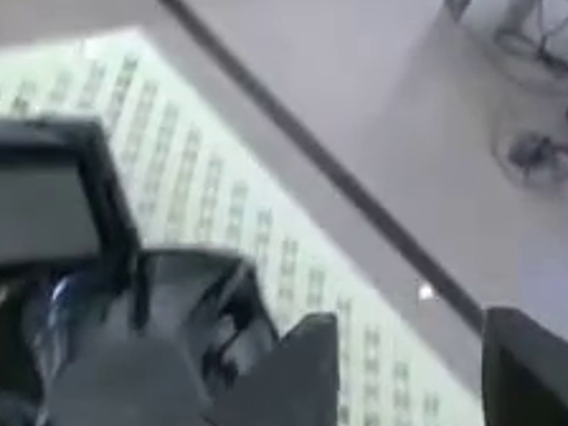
Prompt: camera distance: the spot at pixel (297,338) less than the spot at pixel (495,130)?
Response: Yes.

Prompt: Depth reading at the spot at pixel (417,163)?
Response: About 2.13m.

Prompt: the depth at the spot at pixel (77,333)?
Response: About 0.24m.

